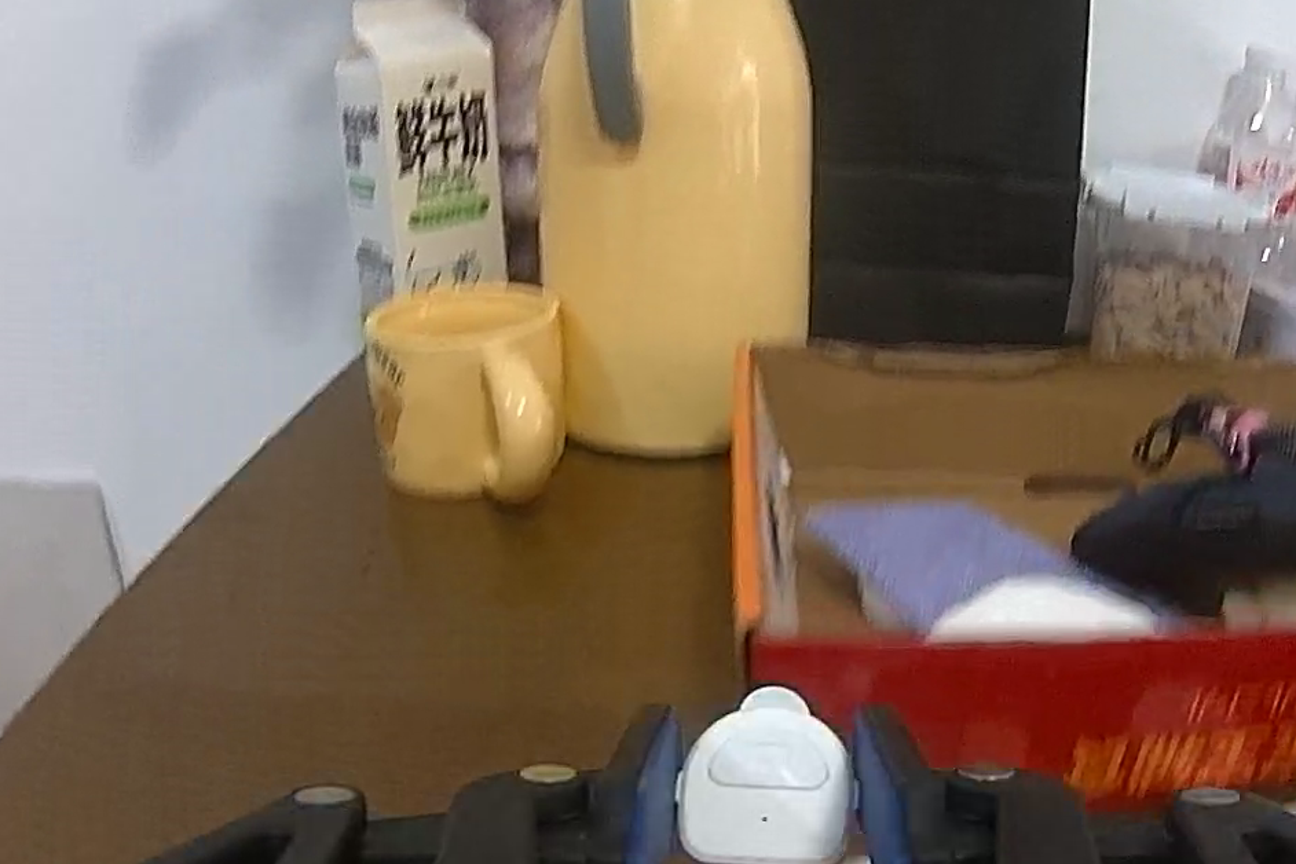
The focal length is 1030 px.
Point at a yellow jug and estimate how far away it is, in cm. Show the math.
Location: (676, 205)
Edges: (540, 139), (812, 139)
Size in the image = 812 - 540 = 272 px
Physical size ≈ 13.4 cm
Distance from the camera = focal length · physical size / size in the image = 1030 · 13.4 / 272 = 50.7 cm
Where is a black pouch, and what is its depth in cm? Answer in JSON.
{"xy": [1260, 522], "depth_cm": 31.2}
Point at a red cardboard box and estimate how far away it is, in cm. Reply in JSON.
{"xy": [1260, 700], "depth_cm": 25.9}
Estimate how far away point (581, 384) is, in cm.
50.9
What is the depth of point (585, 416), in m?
0.516
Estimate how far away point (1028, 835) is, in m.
0.088
